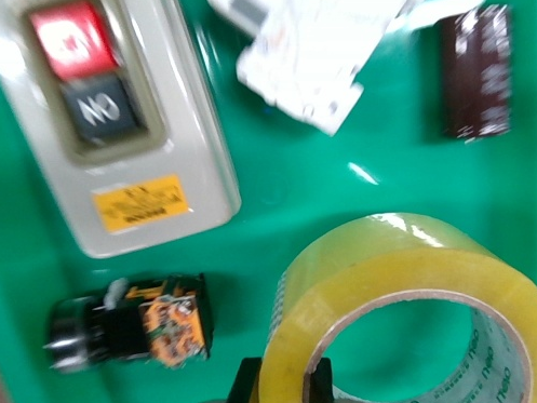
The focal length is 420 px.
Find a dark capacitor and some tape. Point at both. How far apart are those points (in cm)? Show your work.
Dark capacitor: pixel (475, 38), depth ≈ 16.6 cm
Tape: pixel (505, 400), depth ≈ 16.2 cm
Gap across the image ≈ 14.3 cm
Depth gap = 16.6 − 16.2 = 0.4 cm
Straight-line distance = √(gap across the image² + depth gap²) = √(14.3² + 0.4²) = 14.3 cm
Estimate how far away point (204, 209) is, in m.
0.15
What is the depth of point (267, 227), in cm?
20.5
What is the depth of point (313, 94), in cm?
15.6
